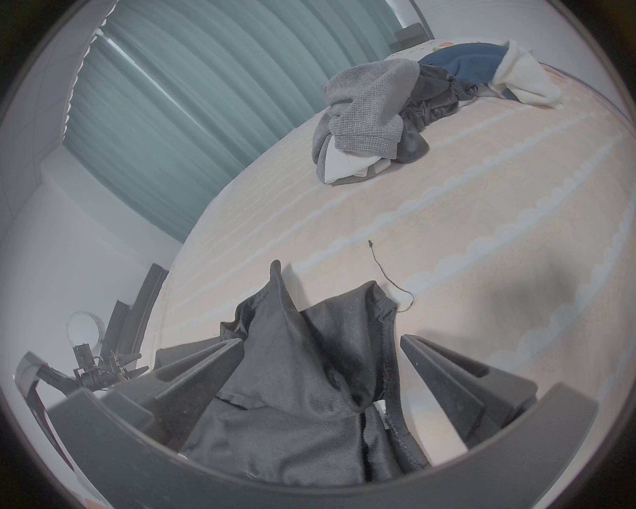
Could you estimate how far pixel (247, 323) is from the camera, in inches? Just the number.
7.8
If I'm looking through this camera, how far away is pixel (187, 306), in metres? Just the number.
0.397
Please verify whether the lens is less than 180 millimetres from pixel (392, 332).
Yes
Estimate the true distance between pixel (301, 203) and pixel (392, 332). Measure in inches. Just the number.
9.7
